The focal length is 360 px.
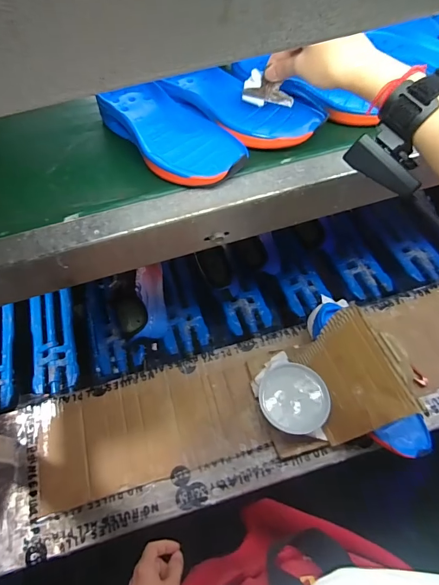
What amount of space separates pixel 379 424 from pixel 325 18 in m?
0.570

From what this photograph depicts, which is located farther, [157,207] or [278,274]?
[278,274]

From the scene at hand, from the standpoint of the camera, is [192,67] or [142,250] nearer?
[192,67]

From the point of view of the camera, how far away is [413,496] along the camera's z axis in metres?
1.218

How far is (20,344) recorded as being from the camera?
2.610 feet

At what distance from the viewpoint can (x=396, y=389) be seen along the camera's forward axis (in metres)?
0.560

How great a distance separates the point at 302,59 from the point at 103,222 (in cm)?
26.5

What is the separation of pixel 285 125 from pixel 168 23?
38.8 cm

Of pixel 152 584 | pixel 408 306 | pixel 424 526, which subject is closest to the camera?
pixel 152 584

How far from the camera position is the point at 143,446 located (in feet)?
2.120

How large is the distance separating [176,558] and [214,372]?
0.281 m

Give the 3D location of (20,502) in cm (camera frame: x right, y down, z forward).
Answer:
(-33.2, 34.8, 61.0)

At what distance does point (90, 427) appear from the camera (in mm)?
659

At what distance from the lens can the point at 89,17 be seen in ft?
0.300

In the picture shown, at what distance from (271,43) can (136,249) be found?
333mm

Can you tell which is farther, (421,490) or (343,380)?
(421,490)

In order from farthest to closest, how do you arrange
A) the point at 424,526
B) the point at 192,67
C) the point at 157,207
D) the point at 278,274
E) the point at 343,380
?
the point at 424,526
the point at 278,274
the point at 343,380
the point at 157,207
the point at 192,67

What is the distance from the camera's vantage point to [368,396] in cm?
58.7

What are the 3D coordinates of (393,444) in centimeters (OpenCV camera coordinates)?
(26.1, 22.7, 59.6)

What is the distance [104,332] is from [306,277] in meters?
0.467

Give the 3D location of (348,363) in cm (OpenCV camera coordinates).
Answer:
(20.2, 11.1, 61.0)

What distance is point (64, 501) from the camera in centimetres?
60.7

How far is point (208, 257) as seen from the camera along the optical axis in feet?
2.515
